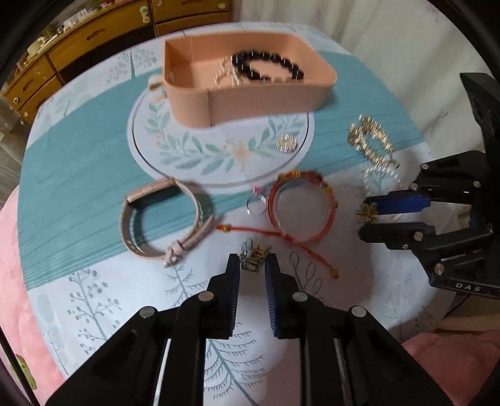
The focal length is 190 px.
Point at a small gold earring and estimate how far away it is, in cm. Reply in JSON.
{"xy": [254, 255], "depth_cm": 14.0}
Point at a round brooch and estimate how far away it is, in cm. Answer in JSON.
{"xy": [286, 144], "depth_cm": 17.1}
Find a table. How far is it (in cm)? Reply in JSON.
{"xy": [94, 281], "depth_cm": 12.2}
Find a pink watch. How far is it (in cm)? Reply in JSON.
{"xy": [166, 219], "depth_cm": 14.4}
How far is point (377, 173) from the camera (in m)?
0.180
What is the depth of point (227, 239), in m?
0.146
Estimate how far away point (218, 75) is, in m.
0.187
